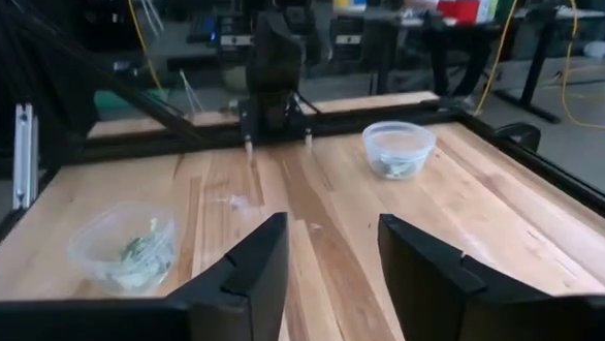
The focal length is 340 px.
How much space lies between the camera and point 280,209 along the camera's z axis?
17.56 inches

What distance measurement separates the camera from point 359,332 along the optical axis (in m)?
0.292

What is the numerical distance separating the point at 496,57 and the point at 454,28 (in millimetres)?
625

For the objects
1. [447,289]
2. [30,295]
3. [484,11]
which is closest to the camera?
[447,289]

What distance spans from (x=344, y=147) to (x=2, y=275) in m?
0.483

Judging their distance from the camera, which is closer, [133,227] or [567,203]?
[133,227]

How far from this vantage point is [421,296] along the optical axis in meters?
0.075

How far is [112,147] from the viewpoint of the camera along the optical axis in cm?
58.3

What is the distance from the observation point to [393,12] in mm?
2480

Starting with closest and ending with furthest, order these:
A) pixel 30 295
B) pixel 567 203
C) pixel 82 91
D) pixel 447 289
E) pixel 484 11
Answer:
pixel 447 289
pixel 30 295
pixel 567 203
pixel 82 91
pixel 484 11

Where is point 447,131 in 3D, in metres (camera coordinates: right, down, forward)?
(0.276, -0.074, 0.630)

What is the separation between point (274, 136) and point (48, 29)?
36.4cm

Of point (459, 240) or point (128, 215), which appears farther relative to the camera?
point (459, 240)

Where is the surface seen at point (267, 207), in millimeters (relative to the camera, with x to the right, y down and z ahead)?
(-46, 49, 451)

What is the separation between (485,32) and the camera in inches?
92.01

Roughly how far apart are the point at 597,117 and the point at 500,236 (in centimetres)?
318.1

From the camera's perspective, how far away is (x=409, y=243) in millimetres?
81

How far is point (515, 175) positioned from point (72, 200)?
0.652 metres

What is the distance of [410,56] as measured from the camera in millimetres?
2633

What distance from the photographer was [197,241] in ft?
1.307

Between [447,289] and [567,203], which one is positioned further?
[567,203]

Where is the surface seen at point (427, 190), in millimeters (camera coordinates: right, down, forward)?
(178, 28, 471)

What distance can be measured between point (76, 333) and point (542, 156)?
63.9 cm
